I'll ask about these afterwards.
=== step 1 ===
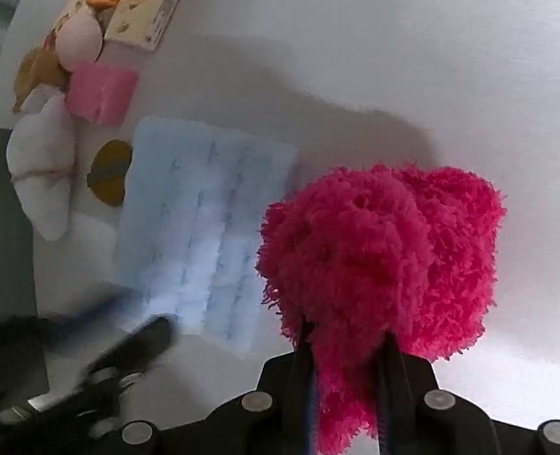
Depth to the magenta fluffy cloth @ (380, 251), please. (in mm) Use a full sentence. The z-distance from the camera to the magenta fluffy cloth @ (380, 251) is 102 millimetres.
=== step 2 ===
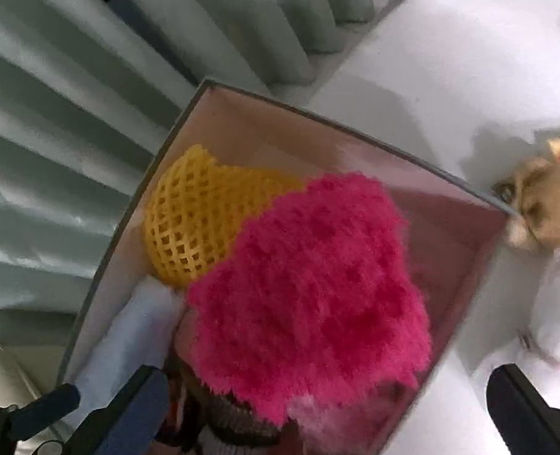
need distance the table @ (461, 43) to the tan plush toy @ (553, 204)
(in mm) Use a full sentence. Measured in 3D, the distance from the table @ (461, 43) to the tan plush toy @ (553, 204) is 176 millimetres.
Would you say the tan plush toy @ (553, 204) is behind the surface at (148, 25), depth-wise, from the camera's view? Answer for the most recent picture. nope
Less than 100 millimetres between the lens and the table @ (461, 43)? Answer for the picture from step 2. nope
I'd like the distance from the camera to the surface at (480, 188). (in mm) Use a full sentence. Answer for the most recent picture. Seen from the camera, the surface at (480, 188) lies at a depth of 256 millimetres.
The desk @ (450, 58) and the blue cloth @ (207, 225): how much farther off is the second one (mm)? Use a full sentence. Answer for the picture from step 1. Behind the desk @ (450, 58), at a greater camera distance, sits the blue cloth @ (207, 225), by 69 millimetres.
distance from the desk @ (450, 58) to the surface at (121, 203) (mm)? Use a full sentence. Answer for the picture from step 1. The straight-line distance between the desk @ (450, 58) and the surface at (121, 203) is 249 millimetres.
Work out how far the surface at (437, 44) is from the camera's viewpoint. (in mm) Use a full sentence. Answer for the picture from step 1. Relative to the camera, the surface at (437, 44) sits at a depth of 190 millimetres.
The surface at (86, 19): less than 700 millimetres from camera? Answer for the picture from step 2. yep
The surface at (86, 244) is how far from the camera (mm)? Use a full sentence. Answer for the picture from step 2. Judging by eye, the surface at (86, 244) is 773 millimetres from the camera.
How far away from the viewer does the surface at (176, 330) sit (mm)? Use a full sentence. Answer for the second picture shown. The surface at (176, 330) is at a depth of 251 millimetres.
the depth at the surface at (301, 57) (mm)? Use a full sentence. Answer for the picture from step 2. The camera is separated from the surface at (301, 57) by 854 millimetres.
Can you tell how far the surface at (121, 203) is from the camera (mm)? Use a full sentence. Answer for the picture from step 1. In camera coordinates, the surface at (121, 203) has a depth of 291 millimetres.
